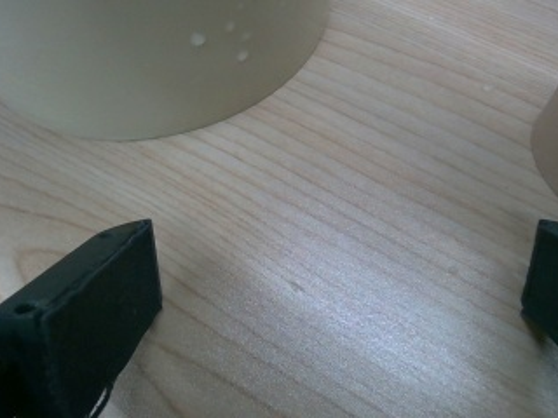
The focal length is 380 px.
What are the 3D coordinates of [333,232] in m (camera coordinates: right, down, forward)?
(0.016, 0.007, 0.106)

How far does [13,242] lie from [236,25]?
0.282 ft

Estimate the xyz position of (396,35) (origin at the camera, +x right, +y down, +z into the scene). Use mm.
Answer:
(44, -65, 139)

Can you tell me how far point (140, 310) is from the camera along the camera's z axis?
0.079 meters

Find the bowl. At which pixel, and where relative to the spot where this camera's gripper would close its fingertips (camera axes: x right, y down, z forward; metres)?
(126, 60), offset (-0.054, -0.043, -0.017)

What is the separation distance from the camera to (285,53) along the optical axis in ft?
0.396

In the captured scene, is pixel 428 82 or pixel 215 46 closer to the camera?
pixel 215 46

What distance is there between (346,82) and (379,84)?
1.1 cm

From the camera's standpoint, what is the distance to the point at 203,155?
0.120 metres

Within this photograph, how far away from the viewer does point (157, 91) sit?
0.106 meters

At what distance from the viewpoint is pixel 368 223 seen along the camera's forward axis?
10.6cm

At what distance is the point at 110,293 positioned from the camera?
0.069 m

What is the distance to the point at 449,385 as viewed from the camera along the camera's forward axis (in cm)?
8.6

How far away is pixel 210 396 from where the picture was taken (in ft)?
0.294

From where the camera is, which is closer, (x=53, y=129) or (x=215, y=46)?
(x=215, y=46)

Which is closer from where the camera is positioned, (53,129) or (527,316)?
(527,316)

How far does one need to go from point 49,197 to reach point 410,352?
0.110 metres

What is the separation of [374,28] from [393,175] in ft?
0.214
